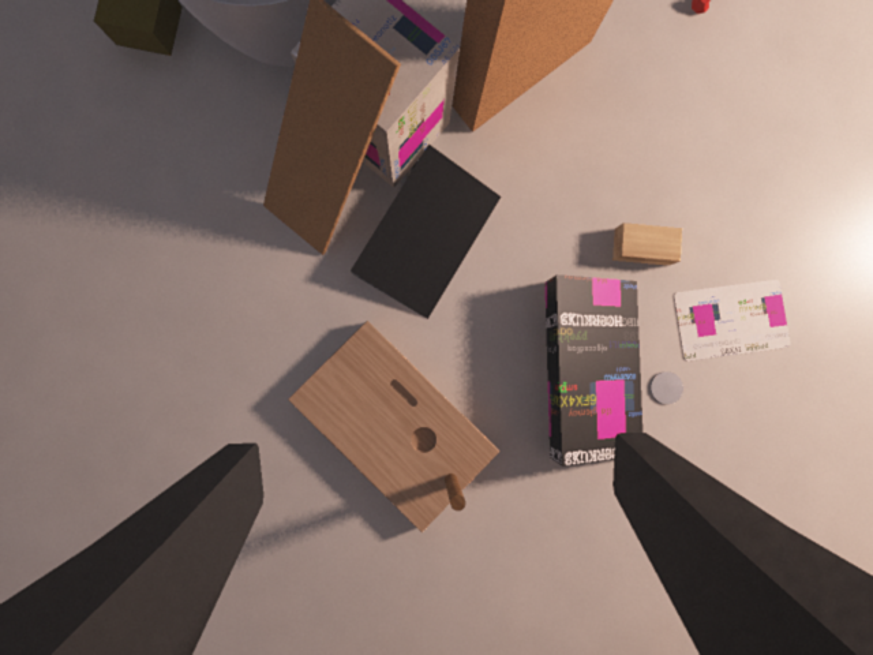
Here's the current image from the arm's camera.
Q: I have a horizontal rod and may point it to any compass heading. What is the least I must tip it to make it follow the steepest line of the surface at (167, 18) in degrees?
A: approximately 90 degrees
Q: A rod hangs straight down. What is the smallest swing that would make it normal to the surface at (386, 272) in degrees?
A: approximately 15 degrees
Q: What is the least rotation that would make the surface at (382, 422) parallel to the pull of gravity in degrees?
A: approximately 90 degrees
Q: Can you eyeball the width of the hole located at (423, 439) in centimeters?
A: approximately 2 centimeters
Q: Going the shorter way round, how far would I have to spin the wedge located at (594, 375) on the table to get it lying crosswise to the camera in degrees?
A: approximately 89 degrees
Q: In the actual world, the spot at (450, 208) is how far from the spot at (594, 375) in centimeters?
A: approximately 17 centimeters
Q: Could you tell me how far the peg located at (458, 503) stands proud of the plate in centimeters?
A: approximately 7 centimeters
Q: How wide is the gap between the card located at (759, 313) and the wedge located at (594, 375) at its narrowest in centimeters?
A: approximately 3 centimeters
